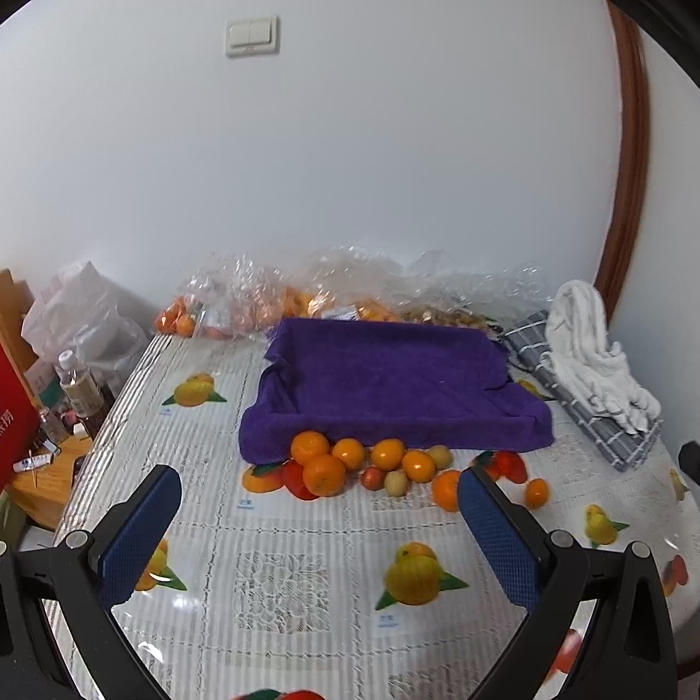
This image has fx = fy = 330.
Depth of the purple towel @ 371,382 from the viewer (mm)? 439 mm.
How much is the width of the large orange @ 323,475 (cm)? 4.2 cm.
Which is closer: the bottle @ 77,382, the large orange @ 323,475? The large orange.
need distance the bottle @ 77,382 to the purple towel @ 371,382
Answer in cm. 45.6 cm.
